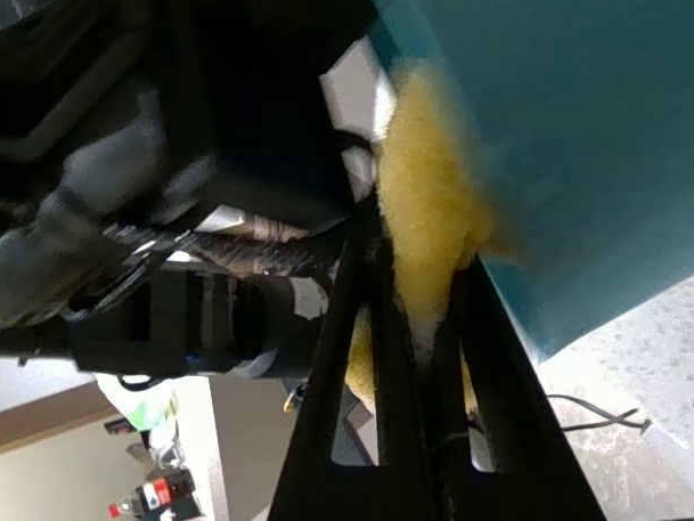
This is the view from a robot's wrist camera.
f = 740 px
**Between the surface at 58,488 and the surface at 326,517, which is further from where the shot was taken?**
The surface at 58,488

**Between the surface at 271,315 and the surface at 55,412, which is further from where the shot was taken?**
The surface at 55,412

**Between the surface at 302,343 and the surface at 68,463, which is further from where the shot was taken?**
The surface at 68,463

